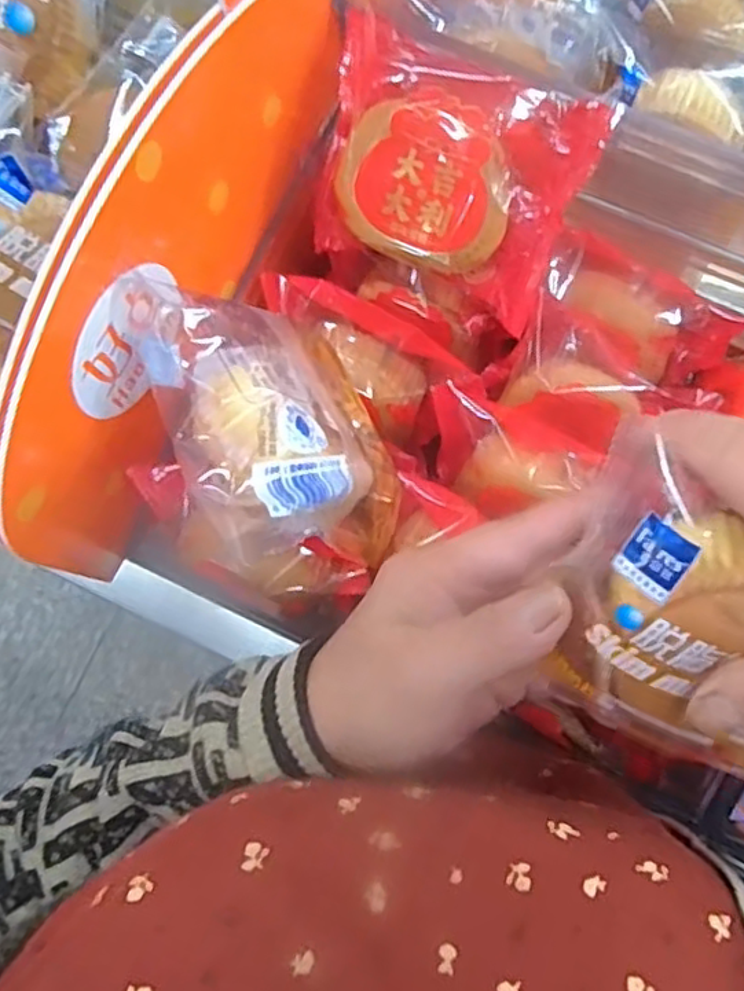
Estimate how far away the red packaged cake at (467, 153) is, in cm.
34.4
